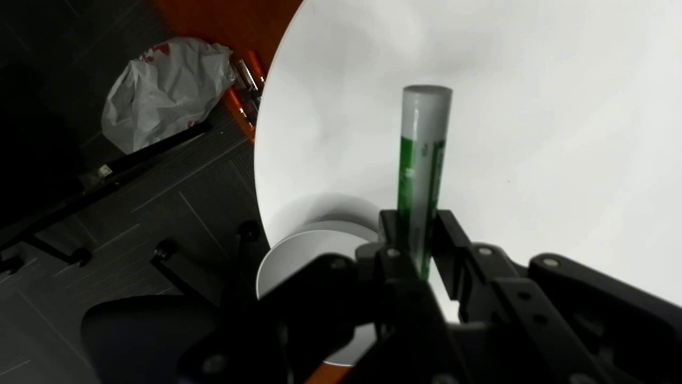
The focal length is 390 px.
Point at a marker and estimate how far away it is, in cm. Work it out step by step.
Location: (424, 122)
Endpoints: (398, 179), (440, 183)
Apparent size = √((440 − 398)² + (183 − 179)²) = 42 px
Actual size ≈ 1.6 cm
Distance = focal length × actual size ÷ apparent size = 390 × 1.6 ÷ 42 = 14.9 cm
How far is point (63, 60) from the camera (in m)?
1.30
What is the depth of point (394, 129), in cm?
38.9
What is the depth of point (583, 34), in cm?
32.2
